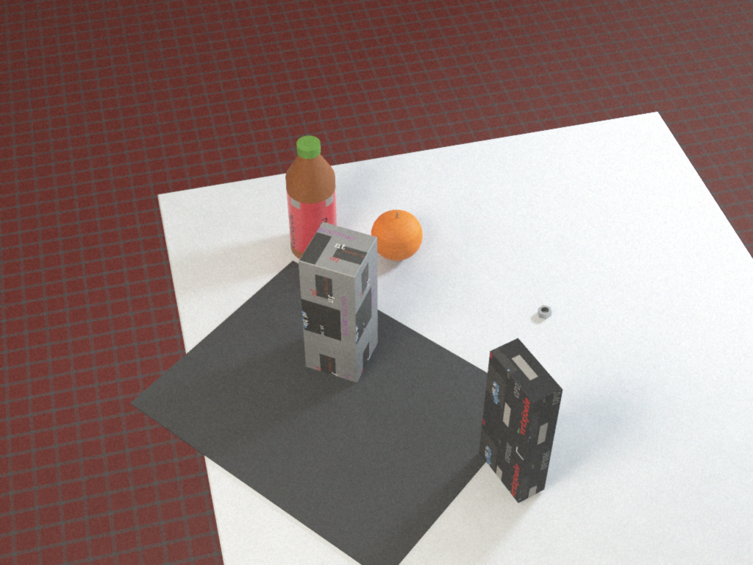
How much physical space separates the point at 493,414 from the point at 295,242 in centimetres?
42.1

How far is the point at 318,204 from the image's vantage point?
152.7 centimetres

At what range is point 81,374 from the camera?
242.3 centimetres

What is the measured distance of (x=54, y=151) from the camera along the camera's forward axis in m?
2.896

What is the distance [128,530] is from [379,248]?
2.973 ft

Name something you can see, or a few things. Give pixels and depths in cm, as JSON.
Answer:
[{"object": "nut", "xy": [543, 314], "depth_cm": 152.9}, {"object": "box", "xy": [519, 419], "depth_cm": 125.2}]

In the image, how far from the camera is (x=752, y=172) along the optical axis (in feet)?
9.316

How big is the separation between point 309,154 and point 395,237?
0.548ft

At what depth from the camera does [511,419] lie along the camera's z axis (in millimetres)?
1270

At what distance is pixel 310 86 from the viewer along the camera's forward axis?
3069 mm

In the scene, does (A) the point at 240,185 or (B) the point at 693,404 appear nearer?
(B) the point at 693,404

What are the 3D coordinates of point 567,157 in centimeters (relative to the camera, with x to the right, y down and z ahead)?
(28.3, -18.6, 175.1)

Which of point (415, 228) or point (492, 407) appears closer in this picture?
point (492, 407)

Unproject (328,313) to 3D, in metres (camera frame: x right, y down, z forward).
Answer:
(-0.056, 0.037, 1.385)

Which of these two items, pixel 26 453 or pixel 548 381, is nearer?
pixel 548 381

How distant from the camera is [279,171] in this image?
284.4 cm

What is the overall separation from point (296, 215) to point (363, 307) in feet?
0.703

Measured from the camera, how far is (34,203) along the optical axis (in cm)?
276.9
